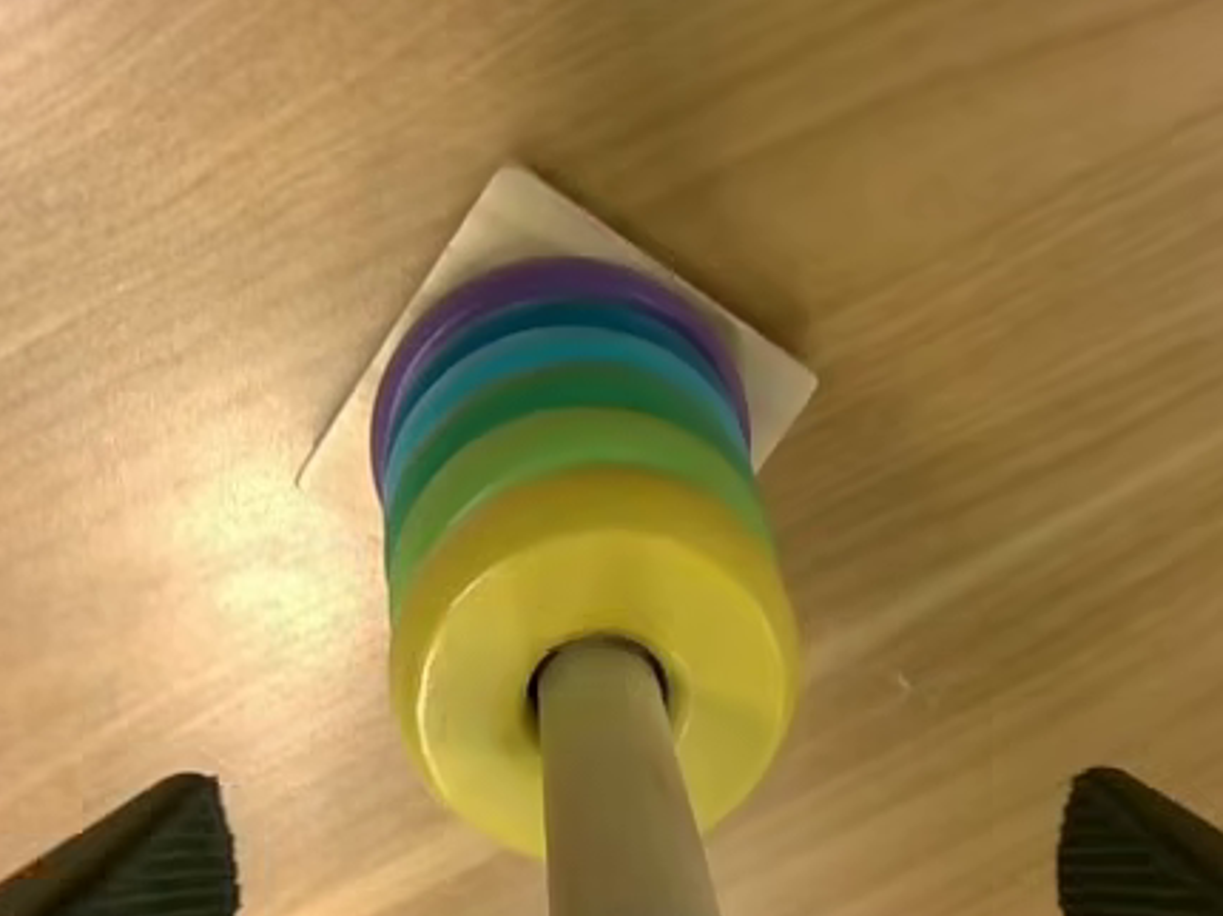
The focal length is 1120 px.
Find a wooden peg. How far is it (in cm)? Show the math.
Location: (629, 880)
Edge pixels: (548, 861), (704, 851)
Size in the image = √((704 − 548)² + (861 − 851)²) = 156 px
Real size ≈ 1.4 cm
Depth = focal length × real size ÷ size in the image = 1120 × 1.4 ÷ 156 = 10.1 cm
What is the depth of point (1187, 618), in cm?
30.0
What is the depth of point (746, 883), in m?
0.31
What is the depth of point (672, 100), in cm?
24.3
